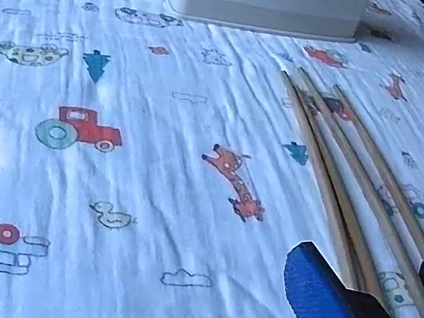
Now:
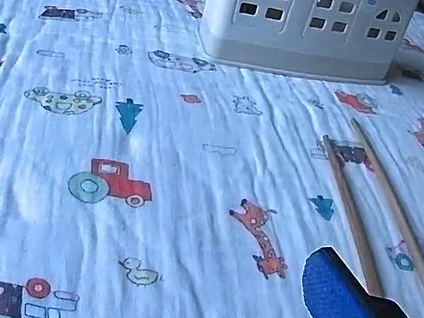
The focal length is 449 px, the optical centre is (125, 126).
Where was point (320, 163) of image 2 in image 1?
[293, 112]
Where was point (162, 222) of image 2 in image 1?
[134, 165]
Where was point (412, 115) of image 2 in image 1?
[383, 71]
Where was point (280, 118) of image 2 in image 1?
[250, 69]
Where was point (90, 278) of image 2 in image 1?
[60, 222]
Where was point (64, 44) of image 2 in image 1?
[30, 3]
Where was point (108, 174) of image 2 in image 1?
[76, 120]
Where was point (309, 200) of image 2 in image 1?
[283, 146]
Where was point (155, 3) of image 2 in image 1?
out of view
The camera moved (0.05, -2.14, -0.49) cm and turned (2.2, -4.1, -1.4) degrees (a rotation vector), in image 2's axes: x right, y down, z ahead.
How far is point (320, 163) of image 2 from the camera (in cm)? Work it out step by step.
Match in image 1: (293, 112)
Lens distortion: too large to triangulate
Depth ≈ 28.3 cm
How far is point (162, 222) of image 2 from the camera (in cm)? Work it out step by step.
Match in image 1: (134, 165)
Lens distortion: small
Without the rotation = (134, 165) rotated by (-2.2, 4.1, 1.4) degrees = (165, 183)
Parallax in y = 183 - 222 = -39 px
Pixels from centre = 183 - 126 = 57 px
Depth = (focal length * move down - pixels from centre * move ahead) / parallax = (449 * (-2.14) - 57 * (-0.49)) / (-39) = (-960.86 - (-27.93)) / (-39) = -932.93 / (-39) = 23.9 cm
